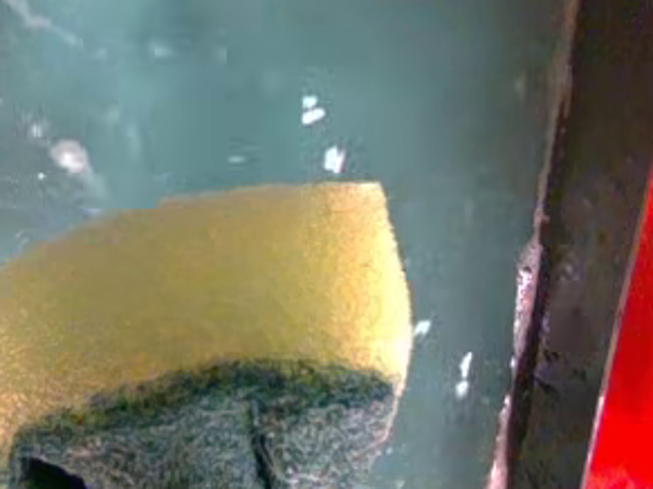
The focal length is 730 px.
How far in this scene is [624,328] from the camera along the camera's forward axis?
221 millimetres

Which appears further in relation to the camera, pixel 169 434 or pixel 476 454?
pixel 476 454

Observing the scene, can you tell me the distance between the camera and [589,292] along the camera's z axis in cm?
19.5

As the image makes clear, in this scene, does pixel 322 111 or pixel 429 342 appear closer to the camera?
pixel 322 111

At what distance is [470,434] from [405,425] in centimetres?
2.0

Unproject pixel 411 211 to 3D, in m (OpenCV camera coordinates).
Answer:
(0.021, -0.008, 0.194)

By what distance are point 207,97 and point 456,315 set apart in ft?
0.296

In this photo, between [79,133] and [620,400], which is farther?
[620,400]

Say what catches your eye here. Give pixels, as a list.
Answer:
- yellow sponge (180, 355)

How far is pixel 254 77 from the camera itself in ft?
0.574

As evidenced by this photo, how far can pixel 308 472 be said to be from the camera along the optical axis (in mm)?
85

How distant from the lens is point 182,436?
0.076 metres

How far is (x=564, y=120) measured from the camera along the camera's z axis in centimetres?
18.8

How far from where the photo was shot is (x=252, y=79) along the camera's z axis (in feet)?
0.575

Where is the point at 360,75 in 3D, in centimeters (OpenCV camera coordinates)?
(0.7, -4.0, 17.9)

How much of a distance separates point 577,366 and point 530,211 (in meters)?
0.044

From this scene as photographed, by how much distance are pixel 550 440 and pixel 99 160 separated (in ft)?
0.482

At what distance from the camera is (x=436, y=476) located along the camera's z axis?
8.95 inches
